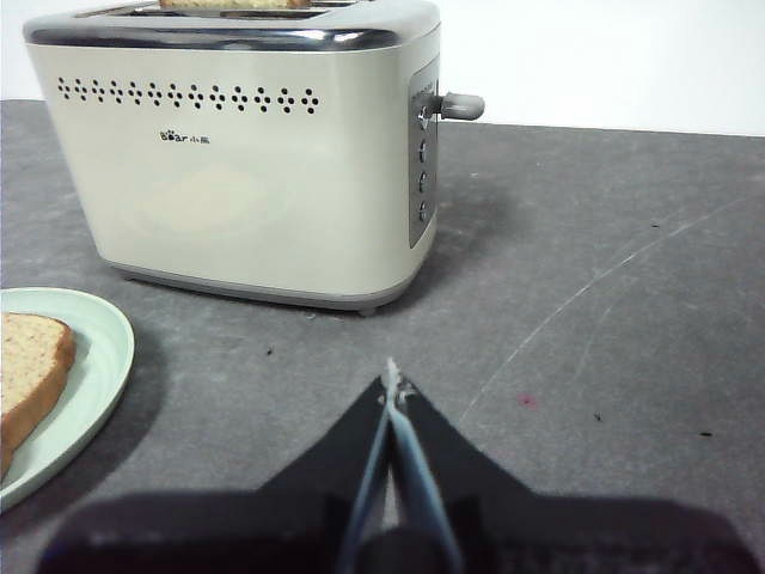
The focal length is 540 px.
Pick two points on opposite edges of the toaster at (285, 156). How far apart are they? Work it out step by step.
Real size ~ 24.1 cm
Opposite edges: (66, 159), (437, 154)
Apparent size = sqrt((437 - 66)**2 + (159 - 154)**2) = 371 px
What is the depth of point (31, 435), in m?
0.278
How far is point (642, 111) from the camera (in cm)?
68.7
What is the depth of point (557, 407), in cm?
29.5
